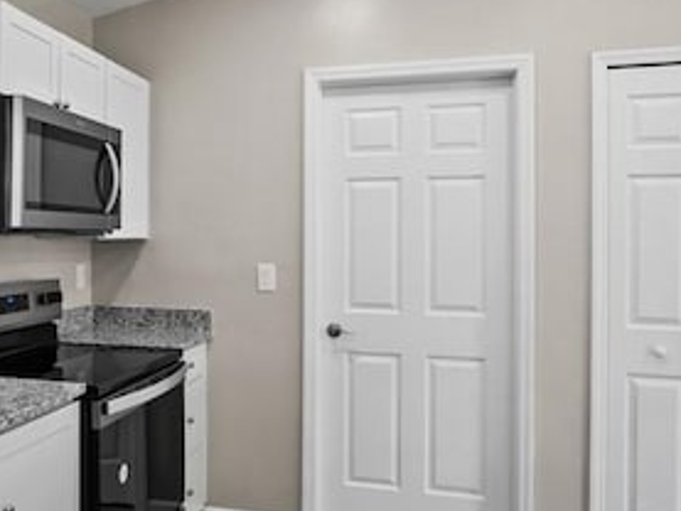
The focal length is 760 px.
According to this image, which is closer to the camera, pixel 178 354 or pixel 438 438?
pixel 178 354

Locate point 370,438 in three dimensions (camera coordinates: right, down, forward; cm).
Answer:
(11, 83, 355)

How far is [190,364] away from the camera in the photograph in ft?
10.7

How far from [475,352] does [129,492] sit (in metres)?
1.68

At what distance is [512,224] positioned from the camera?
134 inches

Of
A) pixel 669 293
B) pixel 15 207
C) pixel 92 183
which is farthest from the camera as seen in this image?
pixel 669 293

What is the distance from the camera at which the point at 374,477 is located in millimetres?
3555

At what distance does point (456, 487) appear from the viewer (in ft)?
11.5

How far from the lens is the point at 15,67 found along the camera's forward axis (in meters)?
2.34

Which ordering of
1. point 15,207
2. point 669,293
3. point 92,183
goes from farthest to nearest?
point 669,293
point 92,183
point 15,207

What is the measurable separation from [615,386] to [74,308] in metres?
2.35

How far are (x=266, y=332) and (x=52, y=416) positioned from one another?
1593 millimetres

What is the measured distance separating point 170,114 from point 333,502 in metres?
1.98

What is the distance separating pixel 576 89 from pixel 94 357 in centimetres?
221

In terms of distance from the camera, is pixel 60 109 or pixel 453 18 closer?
pixel 60 109

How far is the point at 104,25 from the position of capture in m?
3.58

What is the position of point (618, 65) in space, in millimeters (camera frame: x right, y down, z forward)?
(1074, -766, 3277)

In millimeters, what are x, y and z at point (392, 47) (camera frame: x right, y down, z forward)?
(206, -915, 3404)

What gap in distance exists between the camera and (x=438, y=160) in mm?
3466

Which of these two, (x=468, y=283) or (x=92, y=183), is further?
(x=468, y=283)

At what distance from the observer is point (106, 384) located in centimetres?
223

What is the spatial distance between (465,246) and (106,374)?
1725mm

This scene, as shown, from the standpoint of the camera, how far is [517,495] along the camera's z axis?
3403 mm
